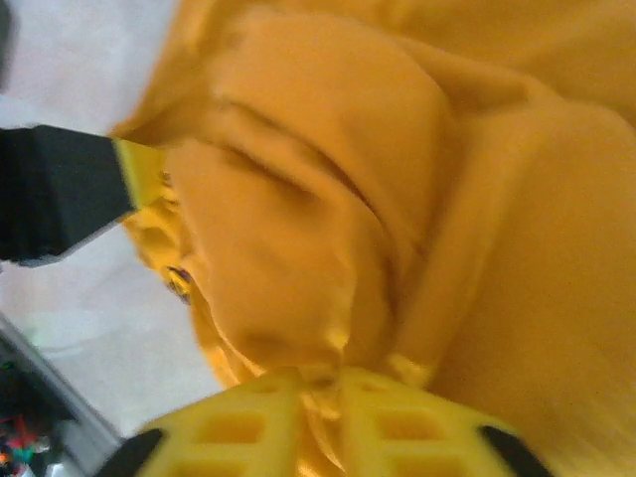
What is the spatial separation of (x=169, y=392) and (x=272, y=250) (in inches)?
7.96

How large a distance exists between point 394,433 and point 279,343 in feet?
0.165

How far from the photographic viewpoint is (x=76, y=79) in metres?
0.395

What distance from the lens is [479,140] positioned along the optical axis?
0.438ft

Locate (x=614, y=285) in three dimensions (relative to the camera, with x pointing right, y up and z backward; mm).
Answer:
(98, -15, -125)

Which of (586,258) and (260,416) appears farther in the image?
(586,258)

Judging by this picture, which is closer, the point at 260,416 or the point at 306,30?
the point at 260,416

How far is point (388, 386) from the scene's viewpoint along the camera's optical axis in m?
0.083

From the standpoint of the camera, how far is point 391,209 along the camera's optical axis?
0.121 meters

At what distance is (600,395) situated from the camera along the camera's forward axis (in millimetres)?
124

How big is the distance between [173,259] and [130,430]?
5.88 inches

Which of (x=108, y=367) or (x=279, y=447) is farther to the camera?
(x=108, y=367)

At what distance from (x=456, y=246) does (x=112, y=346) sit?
28.9 centimetres

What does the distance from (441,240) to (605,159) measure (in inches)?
2.40

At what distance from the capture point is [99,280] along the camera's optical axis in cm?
33.2

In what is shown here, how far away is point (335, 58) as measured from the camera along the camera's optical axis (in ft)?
0.391

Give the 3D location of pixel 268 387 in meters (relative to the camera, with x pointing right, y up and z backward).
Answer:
(-0.010, -0.033, -0.086)

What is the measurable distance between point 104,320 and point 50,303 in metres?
0.102

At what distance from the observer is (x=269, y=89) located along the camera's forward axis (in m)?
0.121

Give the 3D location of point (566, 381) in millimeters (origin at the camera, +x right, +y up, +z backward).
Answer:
(84, -47, -128)

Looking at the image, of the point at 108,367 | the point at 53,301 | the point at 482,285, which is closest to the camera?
the point at 482,285

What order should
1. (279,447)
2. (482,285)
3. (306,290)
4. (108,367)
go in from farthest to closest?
(108,367) → (482,285) → (306,290) → (279,447)

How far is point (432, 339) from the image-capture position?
125mm
